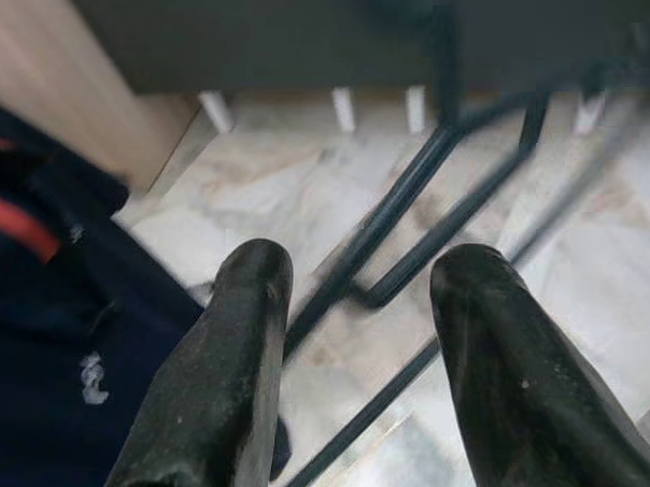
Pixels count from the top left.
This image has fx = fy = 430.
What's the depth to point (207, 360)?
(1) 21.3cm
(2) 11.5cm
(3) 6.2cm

(3) 6.2cm

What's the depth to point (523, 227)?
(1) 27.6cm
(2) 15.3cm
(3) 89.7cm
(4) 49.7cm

(3) 89.7cm

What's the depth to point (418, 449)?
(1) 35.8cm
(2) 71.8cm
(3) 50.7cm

(2) 71.8cm

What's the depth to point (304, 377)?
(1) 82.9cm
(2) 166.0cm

(1) 82.9cm

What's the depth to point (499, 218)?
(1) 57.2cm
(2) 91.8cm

(2) 91.8cm

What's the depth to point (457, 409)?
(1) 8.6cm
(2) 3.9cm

(1) 8.6cm

